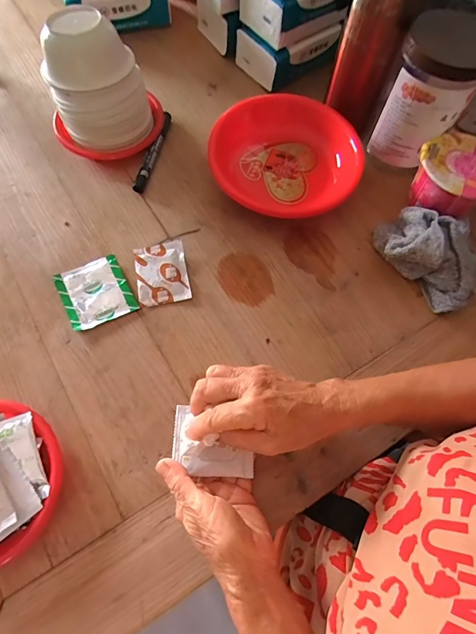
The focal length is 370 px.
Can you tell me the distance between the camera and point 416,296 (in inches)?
17.28

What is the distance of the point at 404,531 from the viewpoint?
262 millimetres

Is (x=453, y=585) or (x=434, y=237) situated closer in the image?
(x=453, y=585)

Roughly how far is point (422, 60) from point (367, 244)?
0.196 m

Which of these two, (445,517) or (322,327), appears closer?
(445,517)

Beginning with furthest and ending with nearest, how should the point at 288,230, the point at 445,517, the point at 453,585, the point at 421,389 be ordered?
the point at 288,230, the point at 421,389, the point at 445,517, the point at 453,585

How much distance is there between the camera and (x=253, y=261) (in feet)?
1.473

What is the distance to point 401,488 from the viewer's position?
286mm

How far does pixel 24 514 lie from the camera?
319 mm

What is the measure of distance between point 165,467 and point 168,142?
429mm

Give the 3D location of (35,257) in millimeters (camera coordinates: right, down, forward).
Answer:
(-243, -71, 440)

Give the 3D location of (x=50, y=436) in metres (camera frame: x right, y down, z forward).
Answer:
(-0.182, 0.116, 0.355)

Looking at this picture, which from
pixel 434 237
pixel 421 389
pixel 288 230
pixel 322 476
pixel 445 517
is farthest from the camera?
pixel 288 230

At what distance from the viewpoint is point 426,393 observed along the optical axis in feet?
1.030

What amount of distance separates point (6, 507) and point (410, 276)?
47.6cm

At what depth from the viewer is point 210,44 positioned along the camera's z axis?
23.34 inches

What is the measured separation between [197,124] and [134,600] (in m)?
0.567

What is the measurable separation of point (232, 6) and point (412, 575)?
2.200 ft

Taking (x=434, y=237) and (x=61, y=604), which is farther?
(x=434, y=237)

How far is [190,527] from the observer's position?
291 mm

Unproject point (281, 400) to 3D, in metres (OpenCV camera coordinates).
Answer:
(0.034, 0.066, 0.289)

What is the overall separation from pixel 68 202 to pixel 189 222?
0.160 metres

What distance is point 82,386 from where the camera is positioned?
38.7cm
